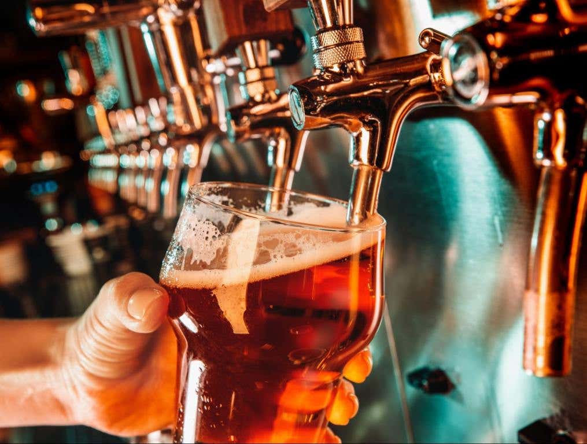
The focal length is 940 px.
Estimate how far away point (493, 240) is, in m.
0.510
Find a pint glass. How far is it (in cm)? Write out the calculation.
Location: (268, 309)
Endpoints: (241, 441), (290, 191)
Size in the image = √((290 − 241)² + (441 − 191)²) = 255 px
Real size ≈ 11.5 cm
Distance = focal length × real size ÷ size in the image = 940 × 11.5 ÷ 255 = 42.4 cm
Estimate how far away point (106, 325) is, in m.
0.524
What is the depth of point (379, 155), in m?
0.401
